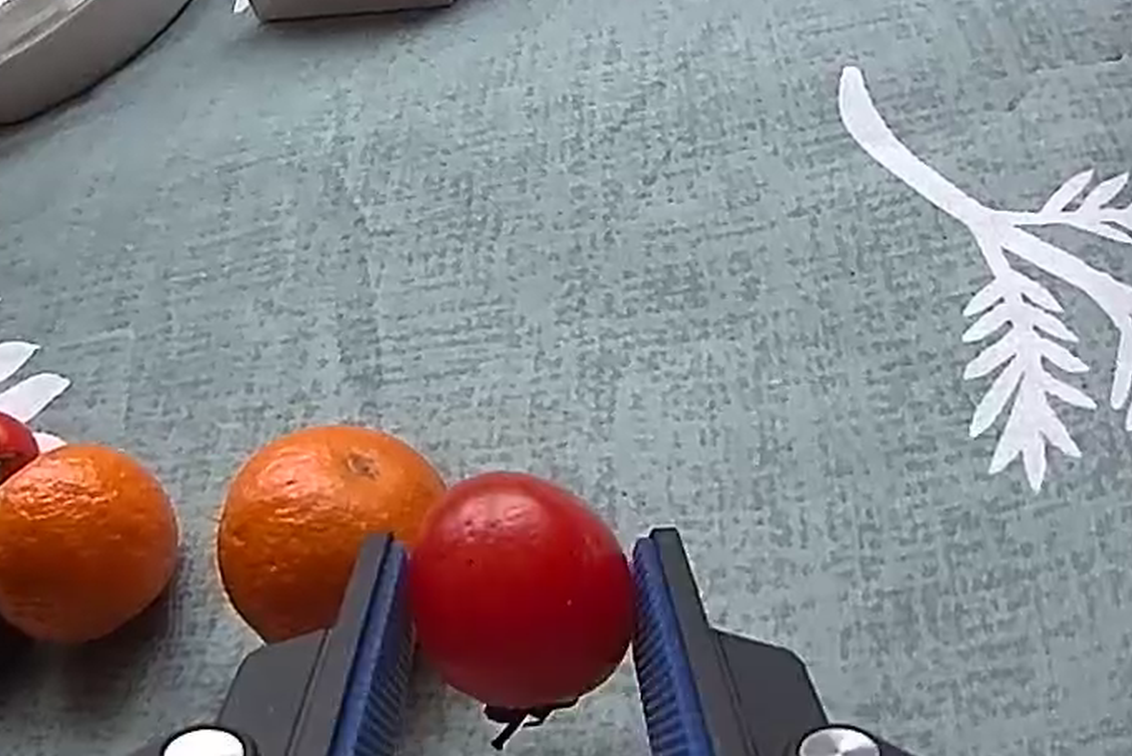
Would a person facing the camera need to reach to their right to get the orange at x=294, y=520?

Yes.

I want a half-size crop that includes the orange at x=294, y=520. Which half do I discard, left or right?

Right.

